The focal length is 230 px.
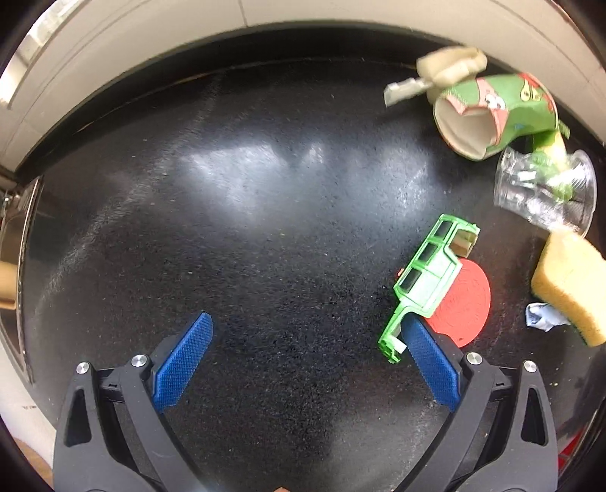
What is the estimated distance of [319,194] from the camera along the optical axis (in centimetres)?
15.0

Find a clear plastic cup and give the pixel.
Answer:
[545, 189]

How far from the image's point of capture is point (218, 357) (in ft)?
0.446

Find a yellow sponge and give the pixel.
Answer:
(572, 280)

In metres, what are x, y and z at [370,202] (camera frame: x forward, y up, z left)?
(0.147, 0.031, -0.043)

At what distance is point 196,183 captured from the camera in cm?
15.8

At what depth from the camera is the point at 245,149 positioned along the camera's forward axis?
160mm

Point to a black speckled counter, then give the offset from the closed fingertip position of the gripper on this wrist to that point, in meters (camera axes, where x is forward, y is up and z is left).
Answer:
(265, 227), offset (0.018, 0.048, 0.024)

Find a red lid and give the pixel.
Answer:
(464, 303)

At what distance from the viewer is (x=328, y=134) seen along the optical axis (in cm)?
15.7

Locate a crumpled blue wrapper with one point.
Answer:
(542, 316)

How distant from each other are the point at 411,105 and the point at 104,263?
0.307 metres

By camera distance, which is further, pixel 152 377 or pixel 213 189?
pixel 213 189

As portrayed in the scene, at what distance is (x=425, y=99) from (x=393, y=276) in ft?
0.537

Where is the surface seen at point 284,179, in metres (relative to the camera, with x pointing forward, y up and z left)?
(0.154, 0.047, 0.013)

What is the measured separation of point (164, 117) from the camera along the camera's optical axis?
17.4 cm

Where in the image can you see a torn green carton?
[492,110]

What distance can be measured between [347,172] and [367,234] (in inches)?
1.76

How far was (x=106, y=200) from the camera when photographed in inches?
6.59

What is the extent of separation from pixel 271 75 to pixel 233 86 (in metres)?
0.037

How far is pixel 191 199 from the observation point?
15.6 cm

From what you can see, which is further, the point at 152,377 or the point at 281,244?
the point at 281,244
